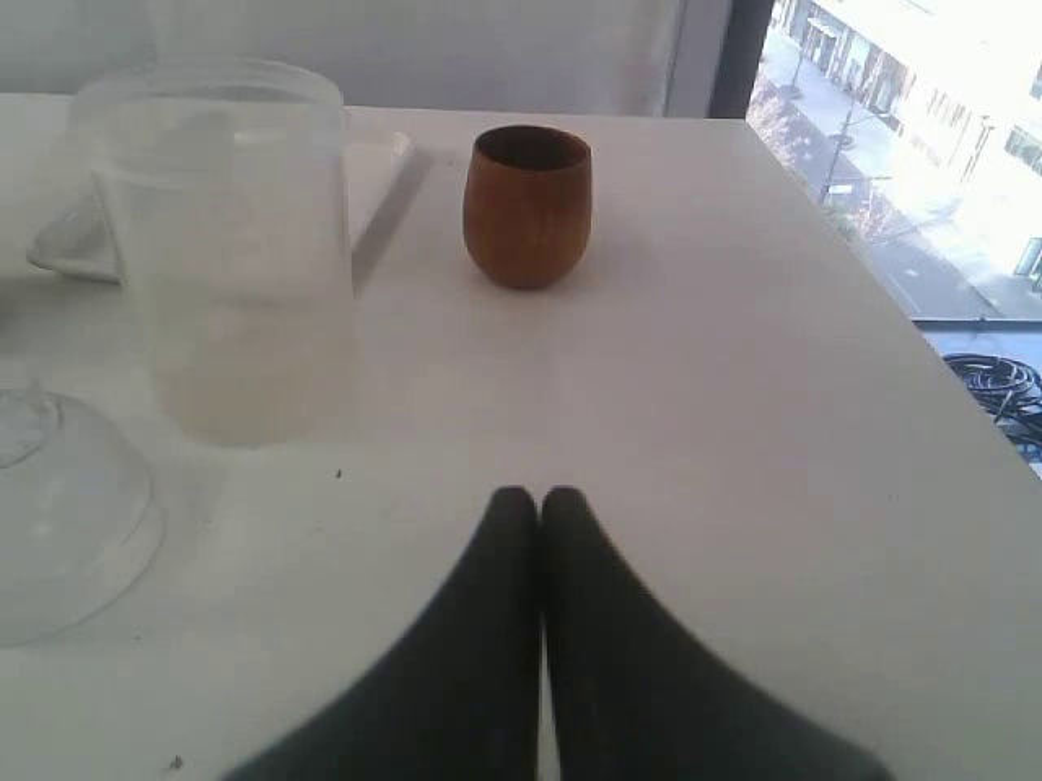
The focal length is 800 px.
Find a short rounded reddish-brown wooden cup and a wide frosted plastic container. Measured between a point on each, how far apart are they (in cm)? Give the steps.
Short rounded reddish-brown wooden cup: at (525, 205), depth ≈ 42.1 cm
Wide frosted plastic container: at (230, 244), depth ≈ 27.9 cm
Offset across the image ≈ 11.1 cm
Depth offset = 42.1 - 27.9 = 14.2 cm
Straight-line distance = sqrt(offset across the image^2 + depth offset^2) = sqrt(11.1^2 + 14.2^2) = 18.0 cm
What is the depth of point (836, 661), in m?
0.282
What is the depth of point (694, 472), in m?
0.353
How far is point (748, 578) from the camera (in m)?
0.309
